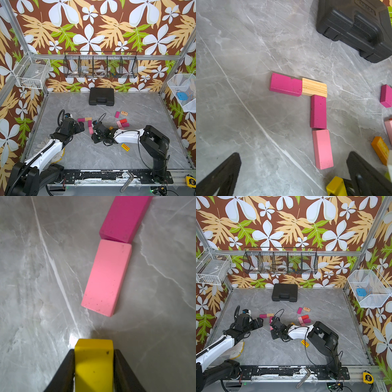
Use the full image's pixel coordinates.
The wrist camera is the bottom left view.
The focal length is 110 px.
Relative to my fingers, the pink block at (107, 277) is on my right.
Distance from the claw tips to the yellow block at (94, 365) is estimated at 1.2 centimetres.
